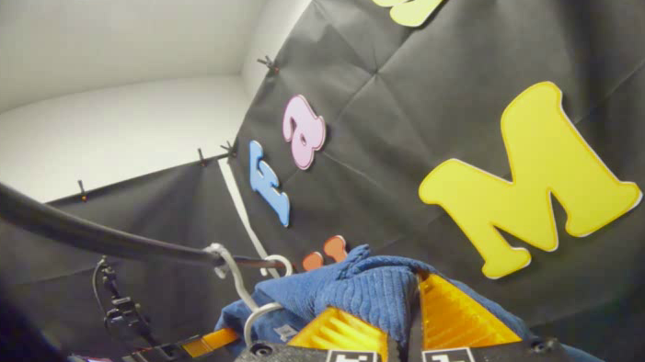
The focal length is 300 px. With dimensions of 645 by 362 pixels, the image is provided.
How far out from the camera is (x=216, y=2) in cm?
173.4

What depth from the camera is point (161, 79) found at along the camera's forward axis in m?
2.194

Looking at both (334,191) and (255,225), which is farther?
(255,225)

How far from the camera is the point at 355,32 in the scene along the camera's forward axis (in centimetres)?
69.7

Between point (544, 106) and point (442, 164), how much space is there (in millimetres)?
238

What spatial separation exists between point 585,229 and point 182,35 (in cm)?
260.0

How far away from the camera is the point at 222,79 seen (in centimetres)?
244.2

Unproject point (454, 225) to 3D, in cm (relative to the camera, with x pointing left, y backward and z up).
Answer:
(-25.9, -54.3, -10.7)

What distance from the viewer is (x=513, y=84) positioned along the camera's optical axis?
398 mm

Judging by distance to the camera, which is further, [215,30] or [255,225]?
[215,30]

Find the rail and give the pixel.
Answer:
(76, 227)

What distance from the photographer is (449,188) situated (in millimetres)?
534

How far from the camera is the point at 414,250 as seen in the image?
634mm

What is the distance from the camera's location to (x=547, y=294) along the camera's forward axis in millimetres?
391

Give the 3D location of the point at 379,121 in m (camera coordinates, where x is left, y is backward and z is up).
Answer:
(-0.133, -0.678, 0.160)

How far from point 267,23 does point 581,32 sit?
2123 millimetres

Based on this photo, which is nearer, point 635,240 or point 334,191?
point 635,240

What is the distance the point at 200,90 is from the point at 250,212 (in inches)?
62.57
